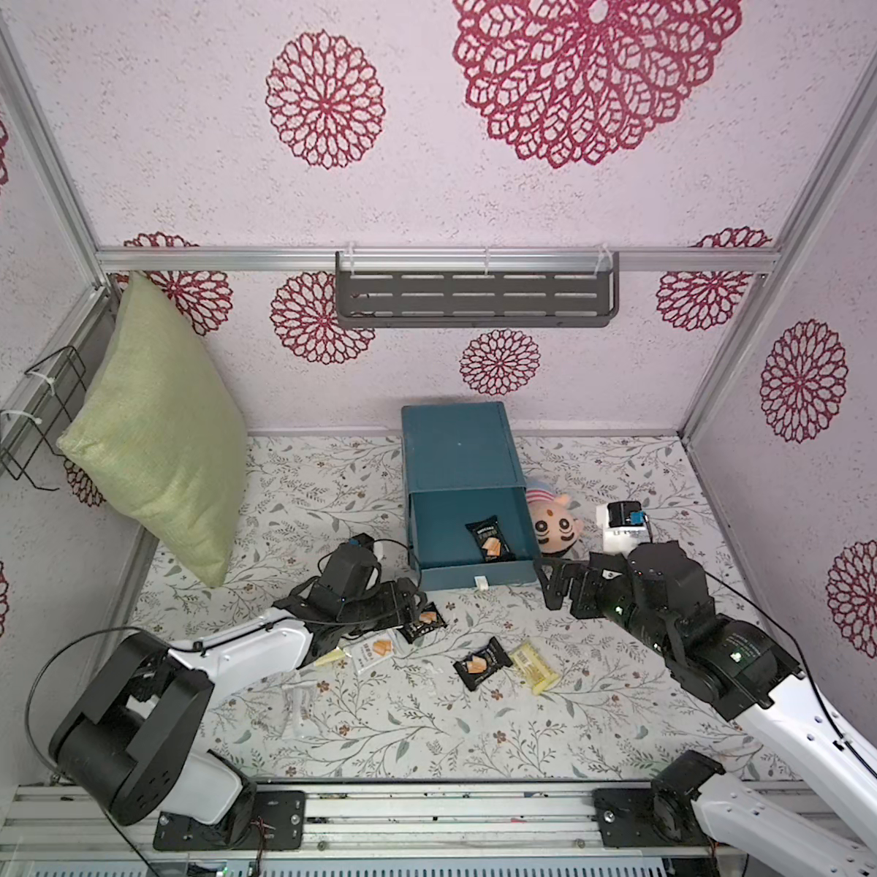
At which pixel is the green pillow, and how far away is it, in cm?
(176, 465), 85.8 cm
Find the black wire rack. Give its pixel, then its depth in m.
(30, 440), 0.770 m
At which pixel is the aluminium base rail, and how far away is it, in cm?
(533, 818), 77.2 cm
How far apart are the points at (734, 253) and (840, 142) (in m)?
0.194
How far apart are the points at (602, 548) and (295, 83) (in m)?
0.917
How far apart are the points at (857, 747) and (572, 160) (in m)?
0.839
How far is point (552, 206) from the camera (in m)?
0.909
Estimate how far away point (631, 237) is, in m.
0.952
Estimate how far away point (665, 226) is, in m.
0.930
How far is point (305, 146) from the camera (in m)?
0.831
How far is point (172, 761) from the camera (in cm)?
45.9
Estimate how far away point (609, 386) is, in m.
1.200
